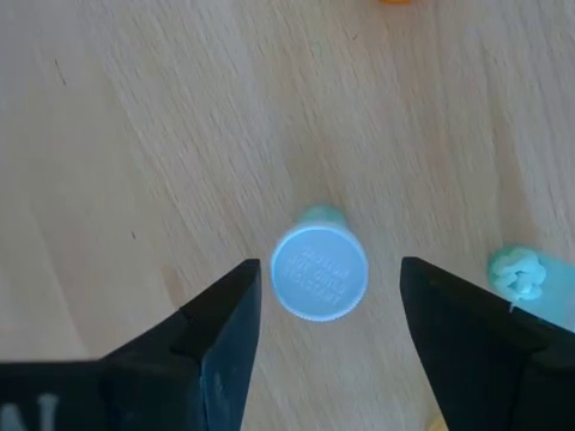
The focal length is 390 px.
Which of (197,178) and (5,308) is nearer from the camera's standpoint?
(197,178)

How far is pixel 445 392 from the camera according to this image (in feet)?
0.275

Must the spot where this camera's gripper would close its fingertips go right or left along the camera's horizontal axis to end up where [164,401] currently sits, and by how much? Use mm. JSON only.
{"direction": "left", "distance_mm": 27}

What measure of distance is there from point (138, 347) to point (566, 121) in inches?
6.19

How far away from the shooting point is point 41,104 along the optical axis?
31.7 centimetres

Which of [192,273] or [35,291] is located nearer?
[192,273]

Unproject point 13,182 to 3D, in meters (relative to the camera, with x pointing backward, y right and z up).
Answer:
(-0.329, -0.233, 0.028)

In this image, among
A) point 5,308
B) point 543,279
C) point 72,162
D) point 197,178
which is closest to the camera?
point 543,279

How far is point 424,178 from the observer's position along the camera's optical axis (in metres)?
0.148

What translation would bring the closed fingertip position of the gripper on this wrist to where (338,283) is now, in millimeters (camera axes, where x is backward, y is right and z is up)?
(1, 2, -1)

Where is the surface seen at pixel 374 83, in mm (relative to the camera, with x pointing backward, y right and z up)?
(-146, 33, 50)

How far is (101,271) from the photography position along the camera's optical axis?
33.2 centimetres

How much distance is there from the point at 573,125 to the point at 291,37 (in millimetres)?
109

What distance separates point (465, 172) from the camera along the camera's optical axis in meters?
0.145

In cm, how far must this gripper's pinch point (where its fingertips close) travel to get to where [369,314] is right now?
5.9

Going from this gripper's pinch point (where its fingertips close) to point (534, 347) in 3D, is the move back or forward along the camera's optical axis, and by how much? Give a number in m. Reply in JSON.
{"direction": "back", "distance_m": 0.050}

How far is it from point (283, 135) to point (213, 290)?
3.37 inches

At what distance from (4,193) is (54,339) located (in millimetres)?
135

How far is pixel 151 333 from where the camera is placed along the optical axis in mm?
66

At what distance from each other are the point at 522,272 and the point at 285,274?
0.310 ft

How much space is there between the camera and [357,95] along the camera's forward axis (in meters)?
0.147

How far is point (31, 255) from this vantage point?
336 millimetres

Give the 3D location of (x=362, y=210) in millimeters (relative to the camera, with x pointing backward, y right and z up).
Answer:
(-153, 30, 2)

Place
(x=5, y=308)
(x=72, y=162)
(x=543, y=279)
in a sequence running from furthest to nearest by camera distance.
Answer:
1. (x=5, y=308)
2. (x=72, y=162)
3. (x=543, y=279)

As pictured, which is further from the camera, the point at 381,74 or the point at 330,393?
the point at 330,393

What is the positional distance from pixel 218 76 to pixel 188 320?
0.370ft

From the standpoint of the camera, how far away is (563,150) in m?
0.139
